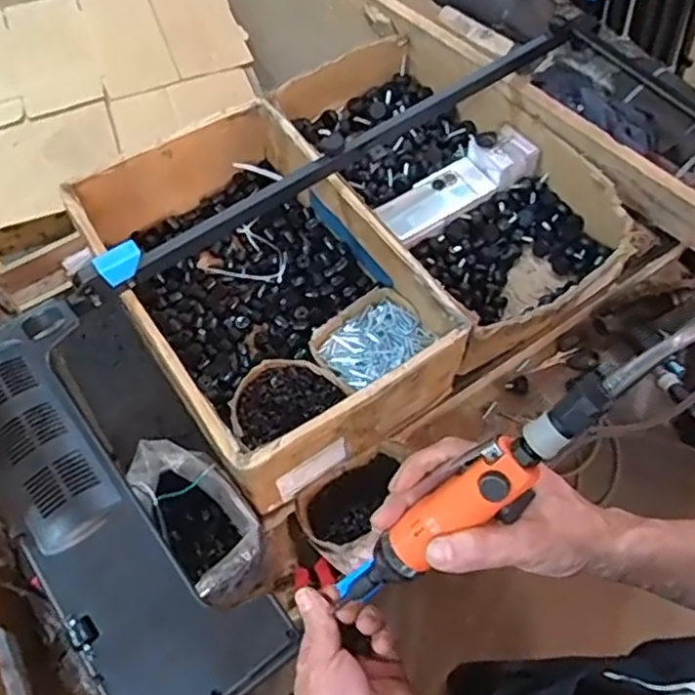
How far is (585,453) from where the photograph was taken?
156.2 centimetres

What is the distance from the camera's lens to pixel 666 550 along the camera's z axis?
1.525ft

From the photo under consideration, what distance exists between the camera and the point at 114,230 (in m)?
1.056

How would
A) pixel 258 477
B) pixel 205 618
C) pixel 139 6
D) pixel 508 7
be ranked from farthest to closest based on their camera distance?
pixel 139 6, pixel 508 7, pixel 258 477, pixel 205 618

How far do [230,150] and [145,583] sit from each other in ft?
2.363

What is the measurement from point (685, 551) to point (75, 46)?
248.5cm

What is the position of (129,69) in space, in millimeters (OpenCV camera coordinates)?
(-720, -916, 2249)

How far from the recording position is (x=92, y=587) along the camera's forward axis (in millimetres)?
644

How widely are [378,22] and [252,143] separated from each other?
1.159 ft

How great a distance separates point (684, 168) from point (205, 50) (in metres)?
1.770

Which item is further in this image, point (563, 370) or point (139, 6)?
point (139, 6)

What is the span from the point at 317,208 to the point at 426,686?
967mm

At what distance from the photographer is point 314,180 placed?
99.0 cm

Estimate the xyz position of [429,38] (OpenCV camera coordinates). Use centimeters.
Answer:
(14.4, -53.9, 118.9)

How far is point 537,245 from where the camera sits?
110.8 cm

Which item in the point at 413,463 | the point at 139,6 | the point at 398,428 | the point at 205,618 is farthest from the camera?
the point at 139,6

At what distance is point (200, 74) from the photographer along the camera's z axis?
2226 millimetres

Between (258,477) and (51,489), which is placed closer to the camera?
(51,489)

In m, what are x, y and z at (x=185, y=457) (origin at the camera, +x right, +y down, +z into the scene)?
(-0.192, 0.130, 0.810)

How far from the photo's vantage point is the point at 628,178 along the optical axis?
103.1cm

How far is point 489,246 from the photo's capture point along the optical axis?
1.089 metres

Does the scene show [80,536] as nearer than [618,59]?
Yes

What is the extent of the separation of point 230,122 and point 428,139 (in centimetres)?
36.3
